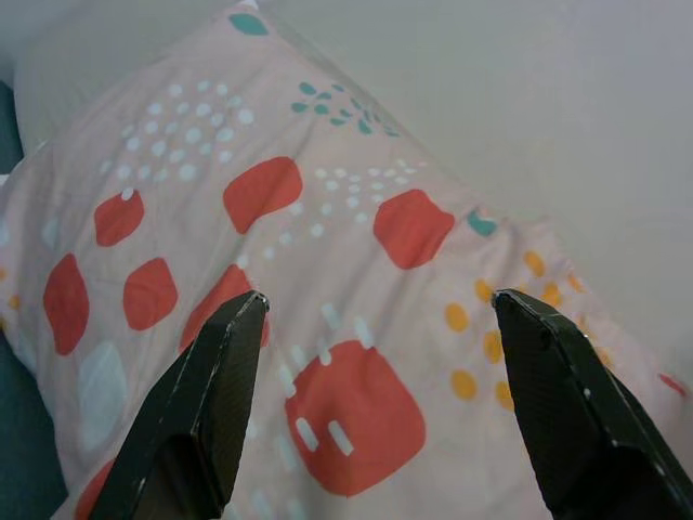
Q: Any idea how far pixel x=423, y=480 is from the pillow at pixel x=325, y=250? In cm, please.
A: 13.3 centimetres.
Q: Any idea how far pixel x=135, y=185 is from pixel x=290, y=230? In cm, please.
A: 14.0 centimetres.
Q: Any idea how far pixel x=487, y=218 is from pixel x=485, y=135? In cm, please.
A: 15.2 centimetres.
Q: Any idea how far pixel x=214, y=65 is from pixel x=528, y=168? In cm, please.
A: 29.4 centimetres.
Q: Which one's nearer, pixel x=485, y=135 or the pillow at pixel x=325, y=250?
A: The pillow at pixel x=325, y=250.
